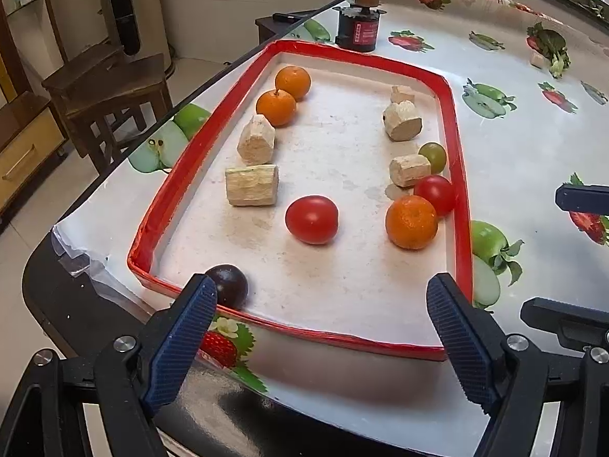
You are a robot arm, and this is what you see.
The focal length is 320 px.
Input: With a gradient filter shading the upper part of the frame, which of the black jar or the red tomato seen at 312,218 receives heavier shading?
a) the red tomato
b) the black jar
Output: b
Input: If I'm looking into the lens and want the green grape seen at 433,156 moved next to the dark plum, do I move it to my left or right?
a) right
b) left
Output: a
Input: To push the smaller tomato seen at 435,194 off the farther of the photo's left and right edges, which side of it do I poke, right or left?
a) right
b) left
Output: a
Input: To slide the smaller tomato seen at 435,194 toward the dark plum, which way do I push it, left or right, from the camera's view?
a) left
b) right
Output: a
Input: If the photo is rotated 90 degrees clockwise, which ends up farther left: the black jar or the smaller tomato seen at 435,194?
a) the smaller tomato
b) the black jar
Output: a
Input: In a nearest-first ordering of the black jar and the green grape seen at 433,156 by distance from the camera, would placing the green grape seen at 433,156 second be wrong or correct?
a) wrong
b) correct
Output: a
